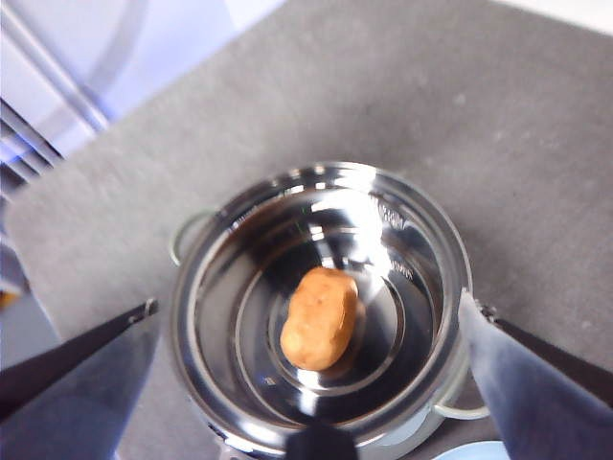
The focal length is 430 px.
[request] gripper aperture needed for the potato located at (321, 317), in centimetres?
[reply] 5.6 cm
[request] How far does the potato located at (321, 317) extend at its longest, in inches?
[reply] 3.4 in
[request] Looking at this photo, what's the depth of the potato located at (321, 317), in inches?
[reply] 13.9 in
